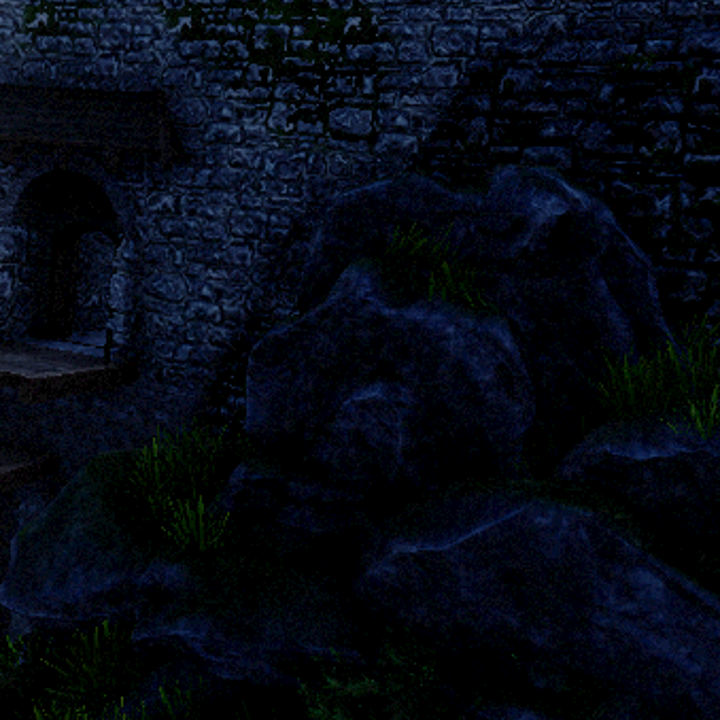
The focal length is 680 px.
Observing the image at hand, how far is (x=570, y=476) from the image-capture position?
8.04 metres

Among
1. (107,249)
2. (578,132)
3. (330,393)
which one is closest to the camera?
(330,393)

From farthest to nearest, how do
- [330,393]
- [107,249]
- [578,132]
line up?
[107,249], [578,132], [330,393]

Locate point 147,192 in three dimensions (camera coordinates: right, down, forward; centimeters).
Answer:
(-438, -346, 1360)

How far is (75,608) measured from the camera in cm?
835

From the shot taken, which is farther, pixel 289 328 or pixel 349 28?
pixel 349 28

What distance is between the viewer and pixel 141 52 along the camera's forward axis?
13.4m

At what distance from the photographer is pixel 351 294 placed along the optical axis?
28.5 feet

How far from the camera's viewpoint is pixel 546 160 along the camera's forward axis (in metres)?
11.0

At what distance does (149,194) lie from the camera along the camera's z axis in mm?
13593

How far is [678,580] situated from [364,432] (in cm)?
363

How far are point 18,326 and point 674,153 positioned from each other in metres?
13.7

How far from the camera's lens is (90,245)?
1748 cm

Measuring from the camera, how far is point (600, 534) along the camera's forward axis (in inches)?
263

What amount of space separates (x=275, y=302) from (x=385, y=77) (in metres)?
4.54

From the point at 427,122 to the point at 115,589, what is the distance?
8.96 metres

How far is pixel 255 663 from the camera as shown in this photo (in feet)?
24.5

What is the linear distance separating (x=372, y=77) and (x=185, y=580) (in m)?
9.05

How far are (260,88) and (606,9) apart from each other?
243 inches

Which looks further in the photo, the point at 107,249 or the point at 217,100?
the point at 107,249

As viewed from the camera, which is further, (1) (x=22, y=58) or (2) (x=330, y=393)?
(1) (x=22, y=58)

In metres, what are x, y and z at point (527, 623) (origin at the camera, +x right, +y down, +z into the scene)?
(1.61, 2.54, 6.79)

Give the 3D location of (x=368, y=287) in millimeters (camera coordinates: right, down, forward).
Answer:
(86, -944, 8672)
